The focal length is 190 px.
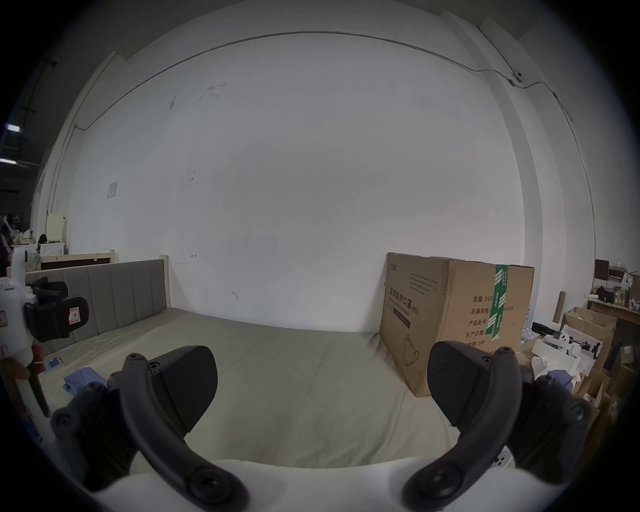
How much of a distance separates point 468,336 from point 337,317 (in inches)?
29.64

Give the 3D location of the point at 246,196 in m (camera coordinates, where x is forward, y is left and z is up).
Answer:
(1.084, 0.452, 0.371)

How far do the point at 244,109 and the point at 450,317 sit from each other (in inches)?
66.47

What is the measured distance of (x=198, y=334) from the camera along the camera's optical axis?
2.678 ft

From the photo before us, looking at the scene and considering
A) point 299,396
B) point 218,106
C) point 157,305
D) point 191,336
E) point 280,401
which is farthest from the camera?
point 218,106

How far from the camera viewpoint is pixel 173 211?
109.2cm

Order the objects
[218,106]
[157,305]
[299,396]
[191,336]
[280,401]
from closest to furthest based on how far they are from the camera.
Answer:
[280,401] → [299,396] → [191,336] → [157,305] → [218,106]

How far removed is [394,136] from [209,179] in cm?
127.8

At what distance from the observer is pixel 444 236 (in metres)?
1.060

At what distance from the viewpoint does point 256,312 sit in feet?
3.651

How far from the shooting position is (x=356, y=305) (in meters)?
1.102

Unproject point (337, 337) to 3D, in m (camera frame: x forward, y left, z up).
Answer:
(1.009, -0.100, -0.457)

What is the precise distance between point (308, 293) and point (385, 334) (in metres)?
0.507

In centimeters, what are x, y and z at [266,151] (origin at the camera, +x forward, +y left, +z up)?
(106.7, 34.4, 67.5)

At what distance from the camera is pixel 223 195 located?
42.72 inches

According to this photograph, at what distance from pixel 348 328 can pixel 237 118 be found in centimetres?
164.0

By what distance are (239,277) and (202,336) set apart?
16.71 inches

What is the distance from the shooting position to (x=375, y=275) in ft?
3.584

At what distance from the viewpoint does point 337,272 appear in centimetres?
109.6

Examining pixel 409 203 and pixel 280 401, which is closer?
pixel 280 401

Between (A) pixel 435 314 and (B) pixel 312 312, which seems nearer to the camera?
(A) pixel 435 314

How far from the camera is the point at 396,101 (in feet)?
3.350

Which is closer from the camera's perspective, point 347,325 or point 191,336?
point 191,336
